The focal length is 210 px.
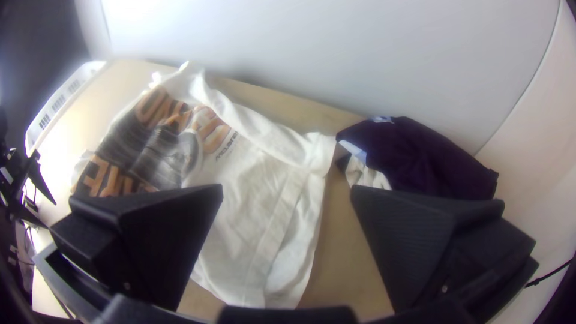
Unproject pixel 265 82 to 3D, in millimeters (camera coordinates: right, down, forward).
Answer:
(-76, -180, 657)

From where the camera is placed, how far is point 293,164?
1.124 ft

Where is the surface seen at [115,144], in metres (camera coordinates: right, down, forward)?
(-0.351, 0.015, 0.309)

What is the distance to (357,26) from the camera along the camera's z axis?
1.405ft

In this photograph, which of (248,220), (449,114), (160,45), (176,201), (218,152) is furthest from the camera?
(160,45)

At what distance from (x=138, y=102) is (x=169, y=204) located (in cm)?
44.7

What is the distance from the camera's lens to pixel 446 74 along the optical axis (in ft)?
1.350

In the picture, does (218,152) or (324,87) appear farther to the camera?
(324,87)

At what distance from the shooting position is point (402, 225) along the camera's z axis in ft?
0.200

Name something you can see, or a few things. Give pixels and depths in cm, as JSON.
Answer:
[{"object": "shirt", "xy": [251, 222], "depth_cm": 31.1}]

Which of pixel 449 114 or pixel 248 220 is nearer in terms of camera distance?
pixel 248 220

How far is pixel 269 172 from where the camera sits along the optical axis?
372 mm

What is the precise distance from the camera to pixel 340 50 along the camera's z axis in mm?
492

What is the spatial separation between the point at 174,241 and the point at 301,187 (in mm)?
309

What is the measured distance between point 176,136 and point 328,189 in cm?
32.8

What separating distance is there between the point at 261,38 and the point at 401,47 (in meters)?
0.379

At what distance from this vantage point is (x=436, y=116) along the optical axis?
0.511 metres

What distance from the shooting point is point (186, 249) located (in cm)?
6.8
